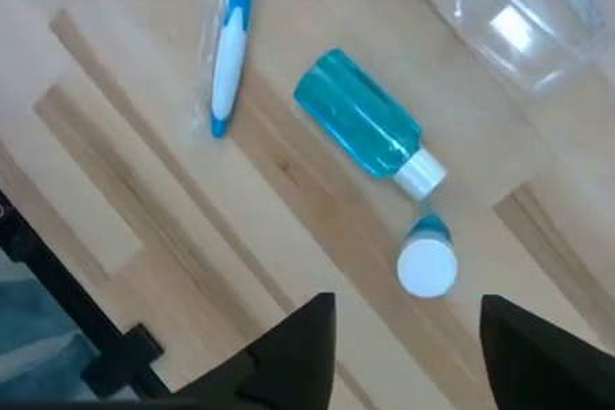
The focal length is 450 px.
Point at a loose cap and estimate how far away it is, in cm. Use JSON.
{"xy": [428, 267], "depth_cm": 16.3}
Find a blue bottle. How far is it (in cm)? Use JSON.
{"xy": [362, 117], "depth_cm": 23.0}
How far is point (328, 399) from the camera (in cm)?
9.4
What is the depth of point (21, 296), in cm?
29.2
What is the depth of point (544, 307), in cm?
24.8
